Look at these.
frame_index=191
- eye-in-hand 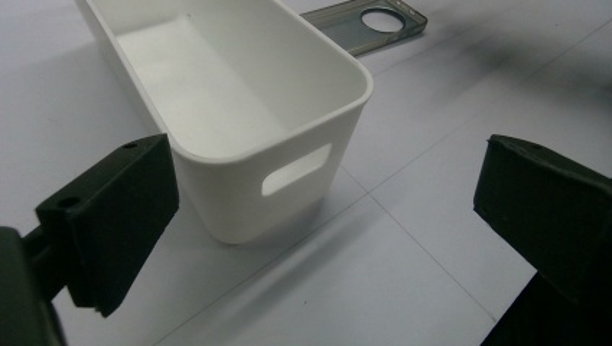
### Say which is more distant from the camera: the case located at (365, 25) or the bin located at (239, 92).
the case

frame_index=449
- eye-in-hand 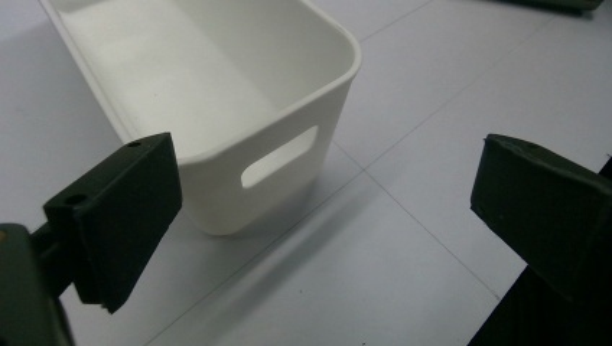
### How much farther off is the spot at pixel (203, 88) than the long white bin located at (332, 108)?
10 centimeters

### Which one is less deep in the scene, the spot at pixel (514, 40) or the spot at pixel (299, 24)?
the spot at pixel (299, 24)

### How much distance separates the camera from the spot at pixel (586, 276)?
6 centimeters

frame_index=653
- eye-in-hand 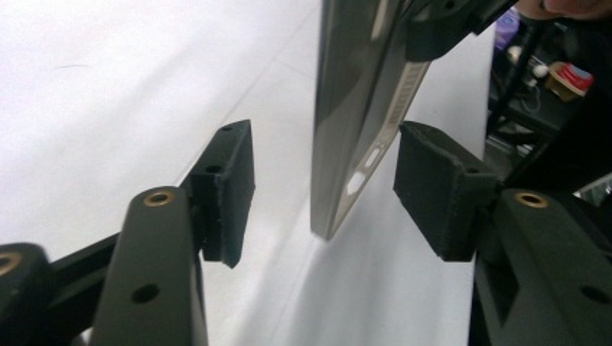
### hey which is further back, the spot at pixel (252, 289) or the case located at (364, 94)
the spot at pixel (252, 289)

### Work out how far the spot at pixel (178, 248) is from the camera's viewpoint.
6 centimeters

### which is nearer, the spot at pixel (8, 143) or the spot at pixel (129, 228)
the spot at pixel (129, 228)

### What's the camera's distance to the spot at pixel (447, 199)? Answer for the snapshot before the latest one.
20 centimeters

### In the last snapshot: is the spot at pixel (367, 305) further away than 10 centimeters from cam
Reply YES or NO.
YES

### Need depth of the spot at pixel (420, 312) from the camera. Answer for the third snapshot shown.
19 centimeters

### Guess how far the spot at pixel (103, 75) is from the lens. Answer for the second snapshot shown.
23 centimeters

